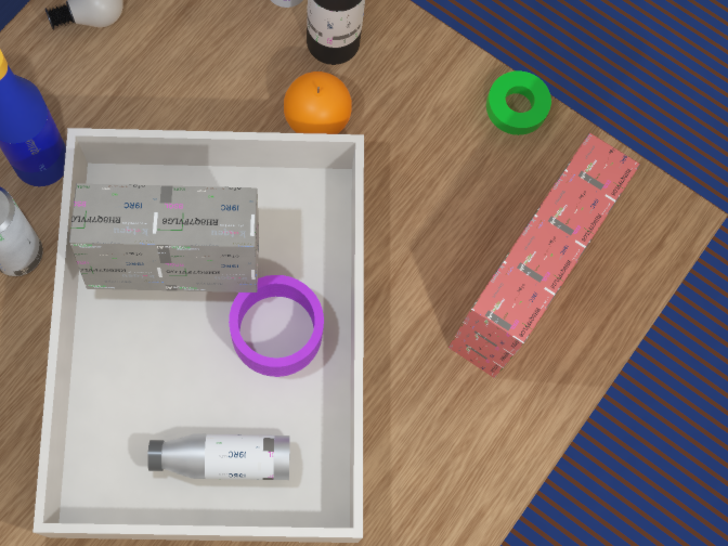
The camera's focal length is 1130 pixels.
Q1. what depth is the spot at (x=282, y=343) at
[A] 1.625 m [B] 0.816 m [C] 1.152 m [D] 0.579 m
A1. C

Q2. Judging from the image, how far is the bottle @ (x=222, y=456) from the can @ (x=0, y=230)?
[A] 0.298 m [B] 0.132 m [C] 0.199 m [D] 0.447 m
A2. A

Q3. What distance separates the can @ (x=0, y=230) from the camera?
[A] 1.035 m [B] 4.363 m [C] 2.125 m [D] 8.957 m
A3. A

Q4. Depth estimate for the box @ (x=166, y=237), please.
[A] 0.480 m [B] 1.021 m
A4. B

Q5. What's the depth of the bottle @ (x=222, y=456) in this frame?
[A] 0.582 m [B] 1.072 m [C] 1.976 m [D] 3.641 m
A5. B

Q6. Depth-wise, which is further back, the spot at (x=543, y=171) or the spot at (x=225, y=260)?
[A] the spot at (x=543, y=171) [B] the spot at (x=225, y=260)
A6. A

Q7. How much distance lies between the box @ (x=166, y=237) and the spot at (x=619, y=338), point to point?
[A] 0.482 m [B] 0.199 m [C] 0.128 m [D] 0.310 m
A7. A

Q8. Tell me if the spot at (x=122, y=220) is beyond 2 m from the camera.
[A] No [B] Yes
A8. A

